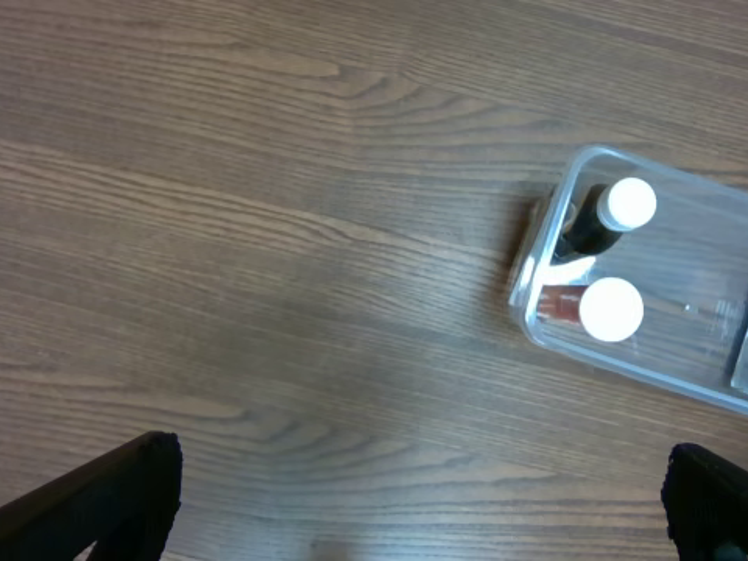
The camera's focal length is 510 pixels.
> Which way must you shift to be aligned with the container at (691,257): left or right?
Right
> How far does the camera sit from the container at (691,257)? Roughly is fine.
About 17 inches
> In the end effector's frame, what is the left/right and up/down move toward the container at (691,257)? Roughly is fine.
Right: 9 inches and down: 4 inches
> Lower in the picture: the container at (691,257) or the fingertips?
The fingertips
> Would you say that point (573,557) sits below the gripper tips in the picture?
Yes
